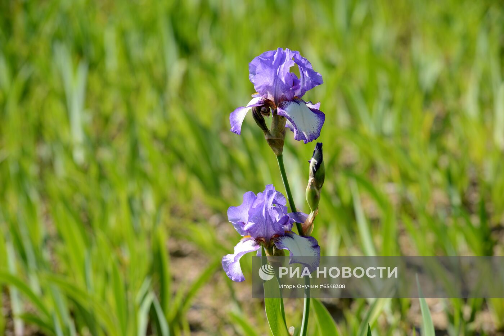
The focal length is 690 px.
Q: Depth comparison between the sunlit grass blade at [361, 222] and the green flower stem at [288, 191]: which is farther?
1: the green flower stem
2: the sunlit grass blade
A: 2
Q: I need the width of the purple iris flower at [266, 231].
1: 19.1 inches
2: 4.0 inches
3: 6.7 inches
4: 11.3 inches
A: 2
Q: Determine whether the white petal with purple veins at [302, 119] is wider than 1 inch.
1: No
2: Yes
A: 2
Q: Let me know whether the upright standard petal at [274, 74] exceeds 4.6 inches in width.
1: No
2: Yes
A: 1
Q: Report the depth value at the green sheath on bud at [314, 187].
1: 13.8 inches
2: 29.2 inches
3: 61.6 inches
4: 6.5 inches
A: 2
Q: I'd like to know the distance between the sunlit grass blade at [361, 222] and the white petal with purple veins at [302, 119].
1: 19.9 inches
2: 64.6 inches
3: 116.5 inches
4: 35.8 inches
A: 1
